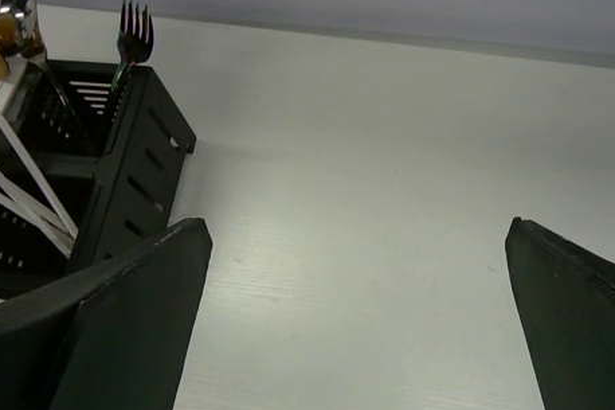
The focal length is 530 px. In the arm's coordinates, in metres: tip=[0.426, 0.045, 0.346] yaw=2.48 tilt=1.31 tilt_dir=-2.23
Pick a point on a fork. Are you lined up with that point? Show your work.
Fork: at (133, 24)
Spot straight below the gripper: (360, 357)
Gap right in the image ~ -0.171 m
Gap up in the image ~ 0.219 m
Image right, in the arm's axes = (cos(yaw), sin(yaw)) = (cos(2.48), sin(2.48)) = (-0.789, 0.614)
Image up, in the arm's axes = (-sin(yaw), cos(yaw)) = (-0.614, -0.789)
Move = gap right * image right + gap up * image up = -0.171 * (-0.789, 0.614) + 0.219 * (-0.614, -0.789) = (0.000, -0.278) m
Target = tip + move = (0.426, 0.045) + (0.000, -0.278) = (0.426, -0.233) m
Distance to move = sqrt(0.000**2 + (-0.278)**2) = 0.278 m
Lined up (within 0.02 m)? 0.278 >= 0.02, so no
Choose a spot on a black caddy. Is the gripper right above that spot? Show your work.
Black caddy: at (132, 172)
Spot straight below the gripper: (360, 357)
Gap right in the image ~ -0.180 m
Gap up in the image ~ 0.126 m
Image right, in the arm's axes = (cos(yaw), sin(yaw)) = (cos(2.48), sin(2.48)) = (-0.789, 0.614)
Image up, in the arm's axes = (-sin(yaw), cos(yaw)) = (-0.614, -0.789)
Move = gap right * image right + gap up * image up = -0.180 * (-0.789, 0.614) + 0.126 * (-0.614, -0.789) = (0.065, -0.210) m
Target = tip + move = (0.426, 0.045) + (0.065, -0.210) = (0.491, -0.165) m
Distance to move = sqrt(0.065**2 + (-0.210)**2) = 0.220 m
Lined up (within 0.02 m)? 0.220 >= 0.02, so no
